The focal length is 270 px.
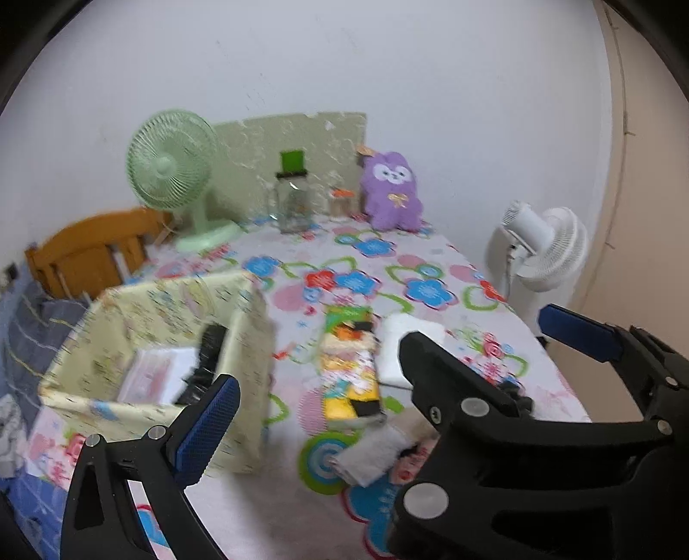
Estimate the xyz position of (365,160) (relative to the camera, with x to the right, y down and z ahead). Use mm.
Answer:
(46, -352, 598)

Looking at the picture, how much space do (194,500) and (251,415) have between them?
0.100 meters

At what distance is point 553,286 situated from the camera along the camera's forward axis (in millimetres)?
579

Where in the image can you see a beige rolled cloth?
(370,457)

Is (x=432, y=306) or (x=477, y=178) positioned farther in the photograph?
(x=477, y=178)

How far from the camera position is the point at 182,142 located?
354mm

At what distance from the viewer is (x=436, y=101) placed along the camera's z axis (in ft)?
1.760

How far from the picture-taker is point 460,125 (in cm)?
57.8

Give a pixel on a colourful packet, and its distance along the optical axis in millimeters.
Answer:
(351, 366), 240 millimeters

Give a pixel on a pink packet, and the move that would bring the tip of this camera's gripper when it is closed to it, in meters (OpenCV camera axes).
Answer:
(151,375), offset (-0.222, 0.049, 0.101)

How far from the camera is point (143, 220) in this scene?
0.576m

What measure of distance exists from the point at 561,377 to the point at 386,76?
28.93 inches

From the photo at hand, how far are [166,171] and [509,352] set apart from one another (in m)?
0.627

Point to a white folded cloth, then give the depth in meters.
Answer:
(389, 353), 0.253 meters

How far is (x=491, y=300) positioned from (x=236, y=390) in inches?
14.87

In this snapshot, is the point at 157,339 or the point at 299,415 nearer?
the point at 299,415

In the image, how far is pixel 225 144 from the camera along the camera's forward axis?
1.803 feet

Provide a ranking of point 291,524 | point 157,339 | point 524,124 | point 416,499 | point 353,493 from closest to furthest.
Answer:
point 416,499 → point 291,524 → point 353,493 → point 157,339 → point 524,124

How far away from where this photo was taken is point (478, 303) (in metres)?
0.359

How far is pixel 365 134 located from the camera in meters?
0.586

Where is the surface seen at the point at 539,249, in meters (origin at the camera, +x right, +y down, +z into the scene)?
(0.556, -0.150, 0.611)

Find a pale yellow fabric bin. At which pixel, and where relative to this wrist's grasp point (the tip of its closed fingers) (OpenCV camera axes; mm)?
(241,328), offset (-75, -16, 47)
